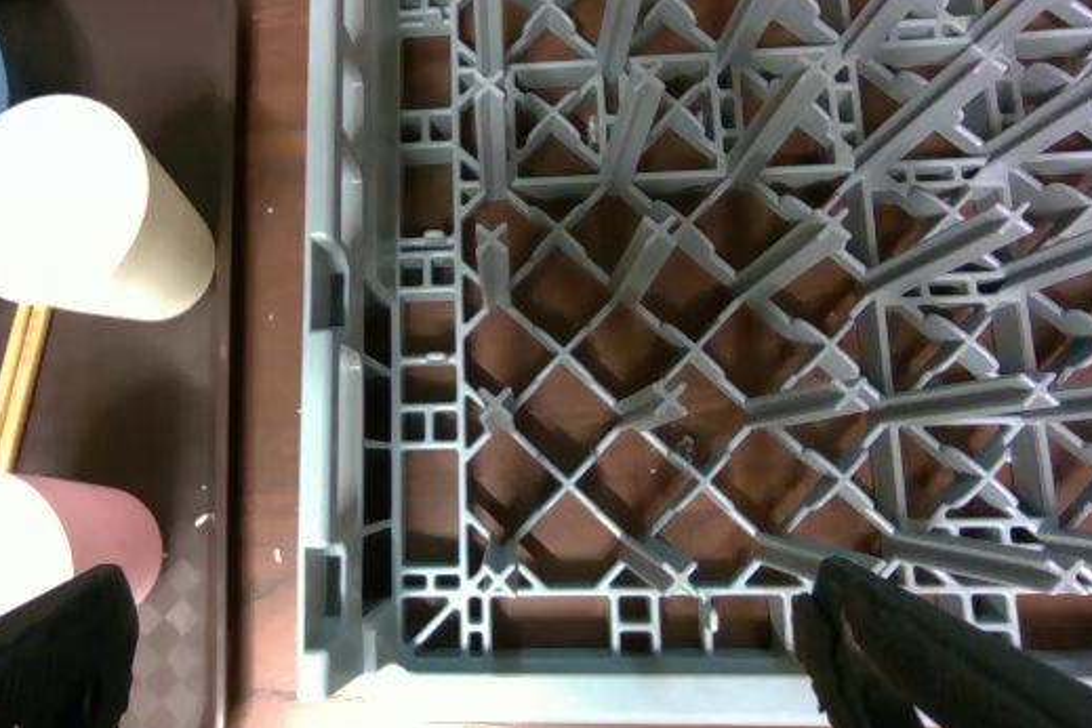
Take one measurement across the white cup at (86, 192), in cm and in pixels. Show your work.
Real size: about 7.3 cm
Edge pixels: (69, 308), (100, 104)
Apparent size = sqrt((100 - 69)^2 + (308 - 104)^2) = 206 px
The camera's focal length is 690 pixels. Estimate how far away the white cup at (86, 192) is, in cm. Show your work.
Depth = focal length * real size / apparent size = 690 * 7.3 / 206 = 24.5 cm
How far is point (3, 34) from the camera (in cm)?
34.8
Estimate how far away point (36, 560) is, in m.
0.220
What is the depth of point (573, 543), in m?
0.290
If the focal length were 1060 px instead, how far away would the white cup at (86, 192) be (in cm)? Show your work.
Depth = focal length * real size / apparent size = 1060 * 7.3 / 206 = 37.6 cm
